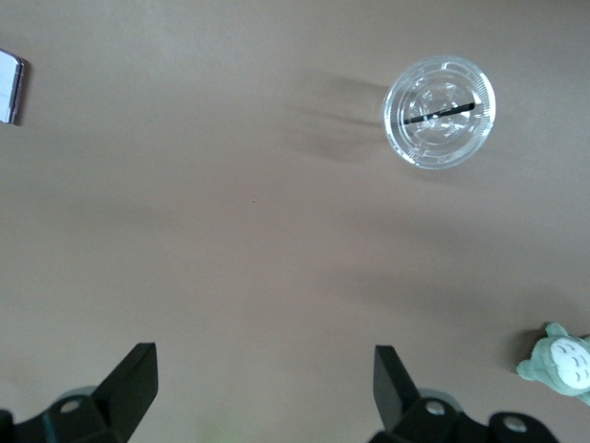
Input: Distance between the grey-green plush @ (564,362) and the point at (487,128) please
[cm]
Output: 35.9
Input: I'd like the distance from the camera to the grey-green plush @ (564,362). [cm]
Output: 48.5
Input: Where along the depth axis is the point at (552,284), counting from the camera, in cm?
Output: 51.6
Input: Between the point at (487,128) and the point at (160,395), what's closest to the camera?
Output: point at (487,128)
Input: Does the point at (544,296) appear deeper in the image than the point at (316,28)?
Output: yes
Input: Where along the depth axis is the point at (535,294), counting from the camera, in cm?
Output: 52.1
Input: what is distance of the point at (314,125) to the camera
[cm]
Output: 47.5
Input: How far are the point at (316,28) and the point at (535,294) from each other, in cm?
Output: 46.6
